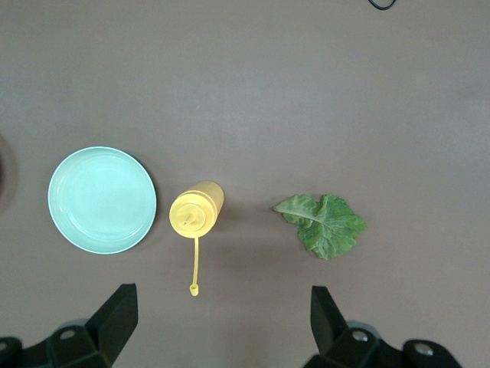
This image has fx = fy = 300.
Suppose the picture is mirrored left-to-right. Is the green lettuce leaf seen at (329, 226) then to the right or left of the yellow squeeze bottle seen at (194, 211)?
a. right
b. left
Answer:
b.
If the photo were rotated 180 degrees, which side of the yellow squeeze bottle seen at (194, 211) would the green lettuce leaf seen at (329, 226) be on, right or left?
a. right
b. left
Answer:
b.
